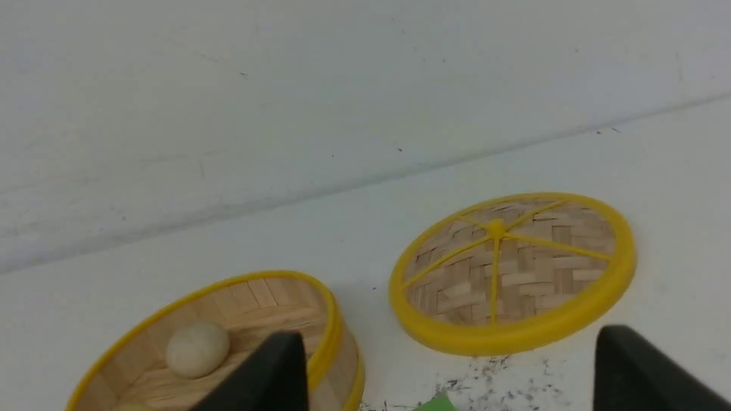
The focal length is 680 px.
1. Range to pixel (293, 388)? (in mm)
109 mm.
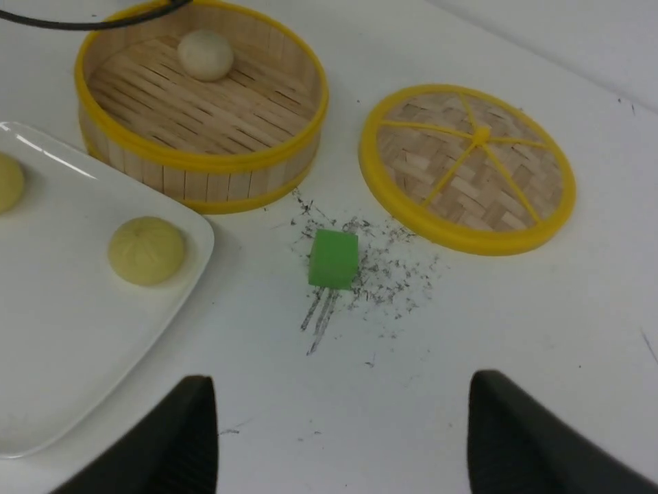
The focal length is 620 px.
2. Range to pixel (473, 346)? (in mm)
509 mm.
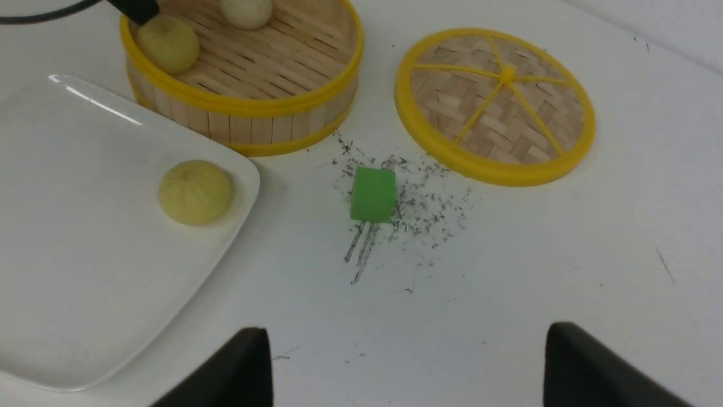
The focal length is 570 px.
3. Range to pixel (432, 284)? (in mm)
484 mm.
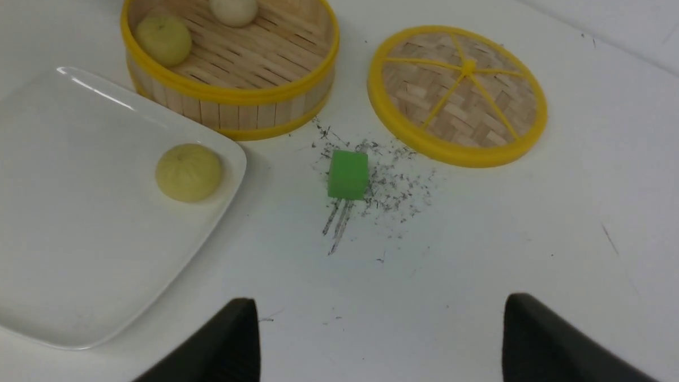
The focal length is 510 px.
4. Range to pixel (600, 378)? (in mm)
78 mm.
